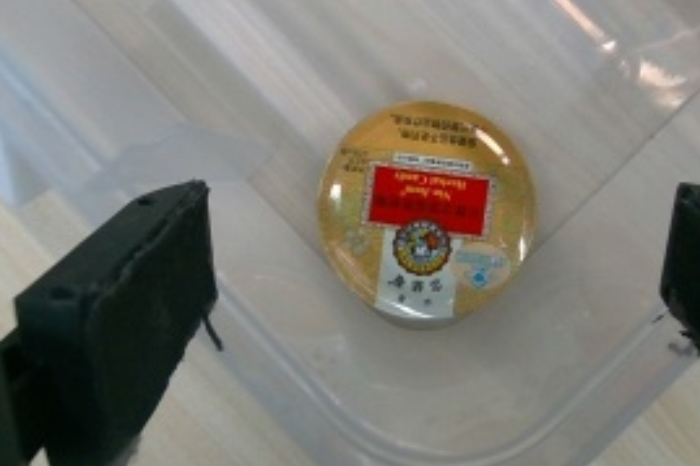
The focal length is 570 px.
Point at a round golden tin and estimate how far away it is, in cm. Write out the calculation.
Pixel: (425, 201)
Opposite edges: (350, 134), (504, 288)
Span in the image = sqrt((504 - 350)^2 + (288 - 134)^2) = 218 px
Actual span ≈ 6.8 cm
Distance = focal length * actual span / span in the image = 570 * 6.8 / 218 = 17.8 cm
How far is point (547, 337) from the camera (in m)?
0.201
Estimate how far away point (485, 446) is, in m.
0.201
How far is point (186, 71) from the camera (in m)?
0.204
